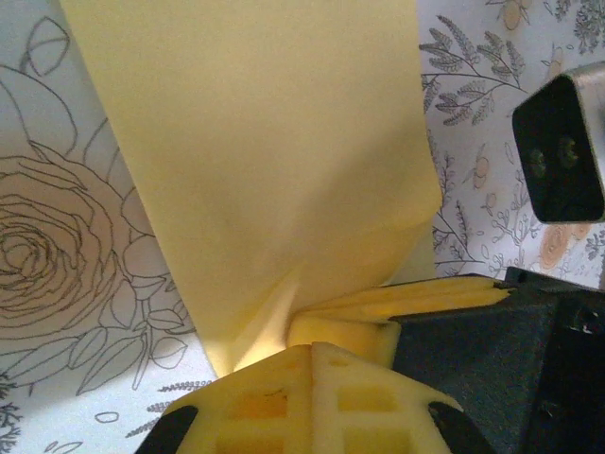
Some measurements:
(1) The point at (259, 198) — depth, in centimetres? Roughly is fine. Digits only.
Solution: 10
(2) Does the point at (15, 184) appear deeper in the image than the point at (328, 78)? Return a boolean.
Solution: false
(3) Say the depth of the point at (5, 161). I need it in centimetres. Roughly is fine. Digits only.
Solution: 7
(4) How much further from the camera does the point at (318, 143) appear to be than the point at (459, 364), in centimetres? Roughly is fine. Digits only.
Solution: 2
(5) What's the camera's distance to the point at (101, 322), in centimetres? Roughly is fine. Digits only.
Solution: 9
